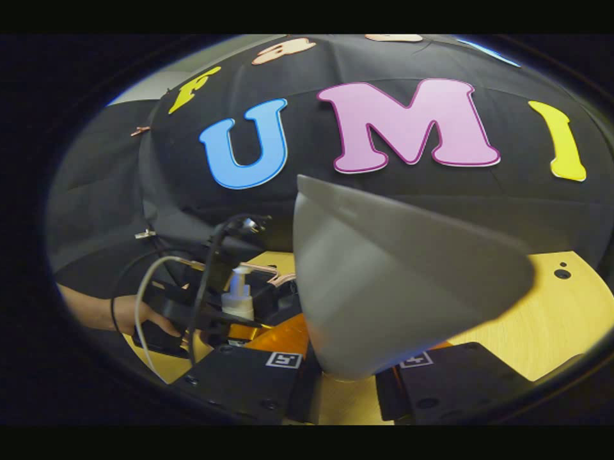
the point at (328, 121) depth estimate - 0.386 m
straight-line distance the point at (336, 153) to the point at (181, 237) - 0.638 m
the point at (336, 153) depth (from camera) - 0.420 m
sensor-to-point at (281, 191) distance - 0.543 m
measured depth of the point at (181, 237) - 0.622 m
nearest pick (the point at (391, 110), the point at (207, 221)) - the point at (391, 110)
